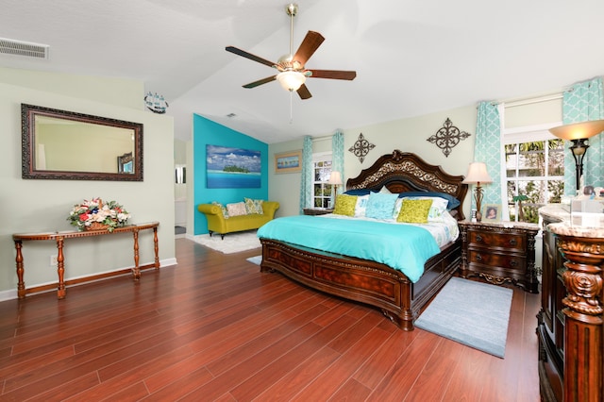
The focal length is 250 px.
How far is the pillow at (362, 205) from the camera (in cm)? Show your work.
Edges: (363, 195), (359, 217)
True span ≈ 38.1 cm
Span in pixels = √((363 − 359)² + (217 − 195)²) = 22 px
Depth = focal length × true span ÷ span in pixels = 250 × 38.1 ÷ 22 = 433.0 cm
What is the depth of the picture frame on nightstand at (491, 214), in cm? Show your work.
Edges: (482, 213), (501, 213)
True span ≈ 27.9 cm
Span in pixels = 501 − 482 = 19 px
Depth = focal length × true span ÷ span in pixels = 250 × 27.9 ÷ 19 = 367.1 cm
